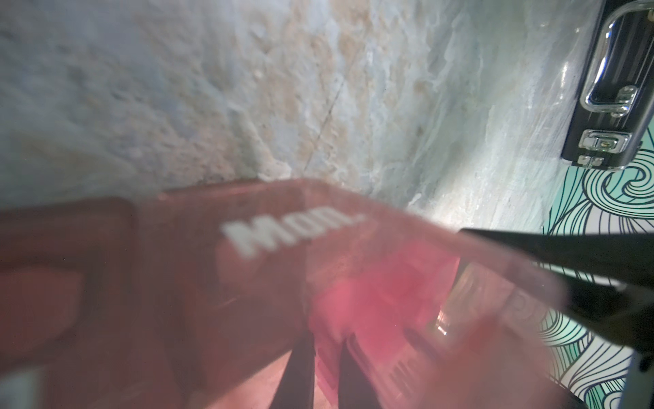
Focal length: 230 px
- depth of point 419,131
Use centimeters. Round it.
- 11 cm
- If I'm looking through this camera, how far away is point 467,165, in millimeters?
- 152 mm
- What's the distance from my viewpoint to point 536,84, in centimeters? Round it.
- 18 cm
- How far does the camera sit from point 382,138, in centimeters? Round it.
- 9 cm
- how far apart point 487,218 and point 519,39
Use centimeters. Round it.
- 14 cm
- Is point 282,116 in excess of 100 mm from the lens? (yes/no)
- no
